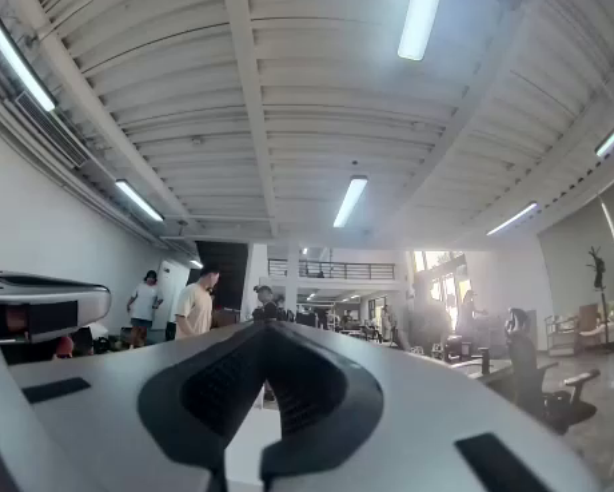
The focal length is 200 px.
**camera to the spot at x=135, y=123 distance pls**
It's about 143 centimetres away.

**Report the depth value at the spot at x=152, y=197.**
Roughly 274 centimetres from the viewpoint.

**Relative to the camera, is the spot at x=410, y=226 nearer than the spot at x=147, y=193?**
no

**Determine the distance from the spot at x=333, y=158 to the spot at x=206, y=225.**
305 centimetres or so.

